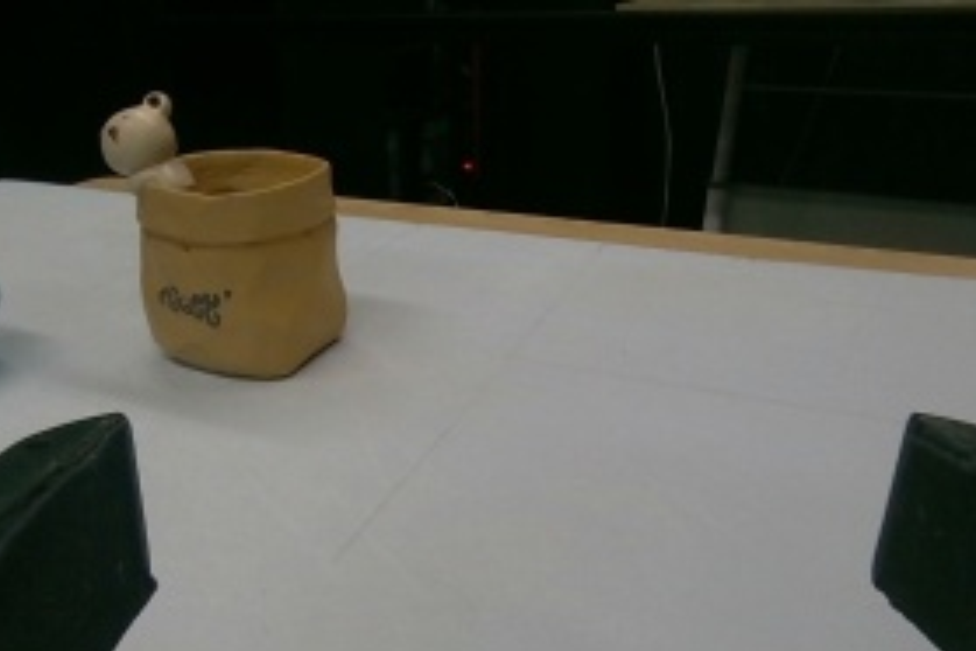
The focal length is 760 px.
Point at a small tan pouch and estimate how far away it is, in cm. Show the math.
Pixel: (239, 264)
Edge pixels: (140, 269), (336, 259)
Span in the image = √((336 − 140)² + (269 − 259)²) = 196 px
True span ≈ 7.8 cm
Distance from the camera = focal length × true span / span in the image = 760 × 7.8 / 196 = 30.2 cm
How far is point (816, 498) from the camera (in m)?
0.231
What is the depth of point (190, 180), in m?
0.293
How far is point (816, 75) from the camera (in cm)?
149.7
